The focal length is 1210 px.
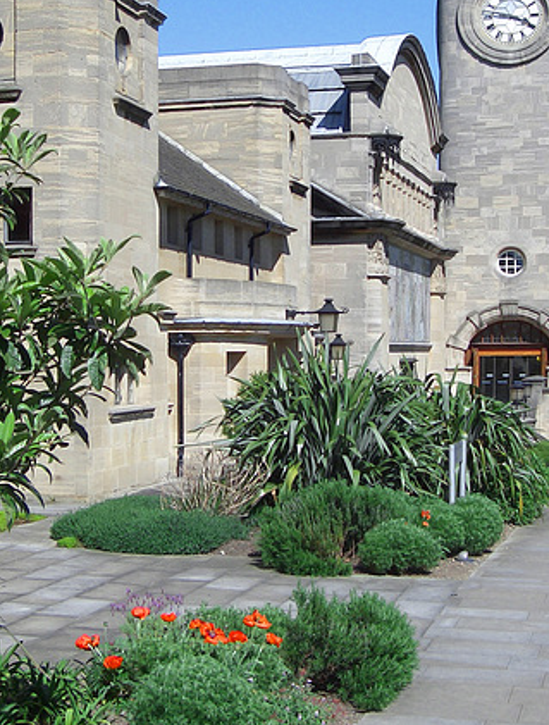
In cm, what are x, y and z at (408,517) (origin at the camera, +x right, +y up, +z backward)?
(161, -185, -1476)

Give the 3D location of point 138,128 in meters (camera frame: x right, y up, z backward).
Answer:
(-2.53, 4.36, -22.33)

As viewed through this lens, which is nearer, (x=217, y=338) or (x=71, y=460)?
(x=71, y=460)

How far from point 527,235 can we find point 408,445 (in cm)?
3205

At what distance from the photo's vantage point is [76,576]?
13722 millimetres

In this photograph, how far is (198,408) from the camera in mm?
24751

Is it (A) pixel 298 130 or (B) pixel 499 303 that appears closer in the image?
(A) pixel 298 130

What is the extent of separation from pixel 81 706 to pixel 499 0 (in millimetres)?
44353

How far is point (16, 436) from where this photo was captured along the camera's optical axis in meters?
5.78

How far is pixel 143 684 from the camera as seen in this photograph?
6884 mm

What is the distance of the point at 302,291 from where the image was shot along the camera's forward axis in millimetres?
33106

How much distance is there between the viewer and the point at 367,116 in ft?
121

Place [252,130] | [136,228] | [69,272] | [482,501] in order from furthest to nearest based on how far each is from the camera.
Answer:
[252,130]
[136,228]
[482,501]
[69,272]

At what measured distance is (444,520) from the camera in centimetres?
1485

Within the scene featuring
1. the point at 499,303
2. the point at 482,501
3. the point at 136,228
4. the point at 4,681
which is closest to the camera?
the point at 4,681

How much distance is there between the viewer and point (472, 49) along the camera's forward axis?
1877 inches

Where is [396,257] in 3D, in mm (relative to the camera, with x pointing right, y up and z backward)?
(4004, 3444, -39753)

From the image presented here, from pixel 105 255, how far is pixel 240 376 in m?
19.5

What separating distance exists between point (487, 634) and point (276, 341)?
18475mm

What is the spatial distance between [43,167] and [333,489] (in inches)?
342

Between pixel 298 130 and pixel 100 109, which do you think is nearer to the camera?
pixel 100 109

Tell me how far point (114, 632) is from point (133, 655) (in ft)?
9.46

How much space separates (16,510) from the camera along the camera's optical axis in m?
5.88
